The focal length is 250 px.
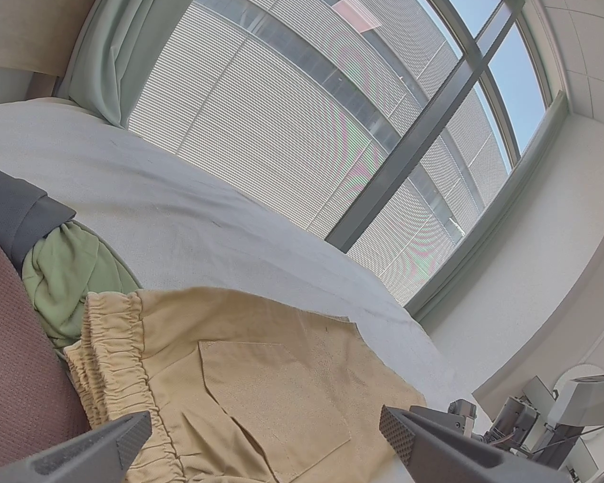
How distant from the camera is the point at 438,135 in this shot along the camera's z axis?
1.39 meters

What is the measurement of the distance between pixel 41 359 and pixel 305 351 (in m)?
0.26

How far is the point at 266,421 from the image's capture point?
137 millimetres

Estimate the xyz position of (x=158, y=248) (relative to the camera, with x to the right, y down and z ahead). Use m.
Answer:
(-0.186, 0.003, 0.290)

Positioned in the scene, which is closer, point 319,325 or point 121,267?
point 121,267

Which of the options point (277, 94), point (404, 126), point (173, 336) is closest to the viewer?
point (173, 336)

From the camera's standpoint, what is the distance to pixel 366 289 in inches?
38.87

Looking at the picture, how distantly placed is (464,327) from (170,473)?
2.21m

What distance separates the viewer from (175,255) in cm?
30.2

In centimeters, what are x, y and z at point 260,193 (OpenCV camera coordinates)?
(-21.4, -26.1, 130.6)

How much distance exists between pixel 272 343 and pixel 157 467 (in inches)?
7.00

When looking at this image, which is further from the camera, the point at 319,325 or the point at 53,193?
the point at 319,325

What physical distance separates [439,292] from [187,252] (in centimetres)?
206.1

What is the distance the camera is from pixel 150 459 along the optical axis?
0.07m

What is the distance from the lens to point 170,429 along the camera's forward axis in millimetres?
86

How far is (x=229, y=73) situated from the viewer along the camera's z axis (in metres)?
0.98

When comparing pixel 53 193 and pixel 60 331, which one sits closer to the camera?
pixel 60 331

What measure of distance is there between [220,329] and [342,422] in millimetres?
141

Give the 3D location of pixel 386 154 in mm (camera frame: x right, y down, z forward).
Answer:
(520, -541, 1493)

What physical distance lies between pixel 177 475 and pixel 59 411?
7.7cm

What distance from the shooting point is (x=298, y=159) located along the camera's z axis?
4.260 feet

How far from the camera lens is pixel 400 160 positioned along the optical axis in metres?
1.43

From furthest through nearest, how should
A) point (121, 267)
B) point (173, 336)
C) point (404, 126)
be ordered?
point (404, 126), point (121, 267), point (173, 336)
